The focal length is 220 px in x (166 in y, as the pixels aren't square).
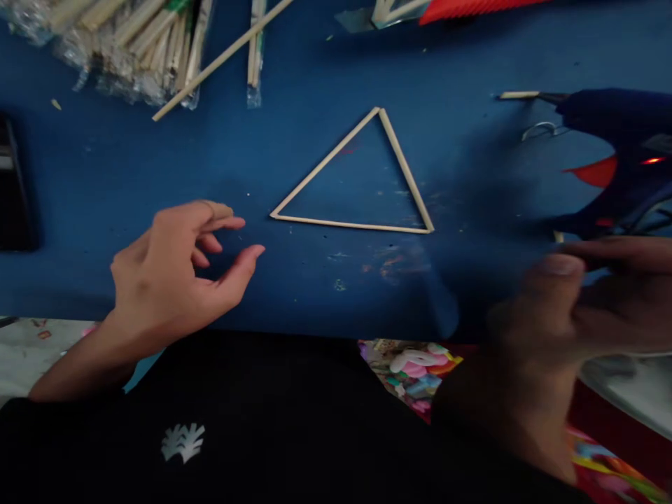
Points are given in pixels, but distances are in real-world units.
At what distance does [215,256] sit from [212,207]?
0.301ft

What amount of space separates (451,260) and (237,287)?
0.204m

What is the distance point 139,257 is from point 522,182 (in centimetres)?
31.8

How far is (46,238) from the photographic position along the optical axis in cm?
12.8

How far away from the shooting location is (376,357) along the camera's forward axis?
144.5 centimetres

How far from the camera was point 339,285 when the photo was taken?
235mm

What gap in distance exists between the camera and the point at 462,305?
0.289m

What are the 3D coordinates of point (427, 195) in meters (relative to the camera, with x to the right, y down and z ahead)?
(0.071, -0.067, 0.246)

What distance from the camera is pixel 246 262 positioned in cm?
15.9

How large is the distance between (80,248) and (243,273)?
172mm

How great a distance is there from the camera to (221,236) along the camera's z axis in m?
0.185

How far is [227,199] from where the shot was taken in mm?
179

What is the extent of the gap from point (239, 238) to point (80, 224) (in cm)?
15.2

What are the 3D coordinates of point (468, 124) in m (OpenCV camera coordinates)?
(0.096, -0.138, 0.241)

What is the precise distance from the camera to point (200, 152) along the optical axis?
16.3 centimetres

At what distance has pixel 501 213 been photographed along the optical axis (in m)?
0.275

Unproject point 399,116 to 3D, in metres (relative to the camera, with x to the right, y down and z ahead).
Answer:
(0.045, -0.145, 0.217)
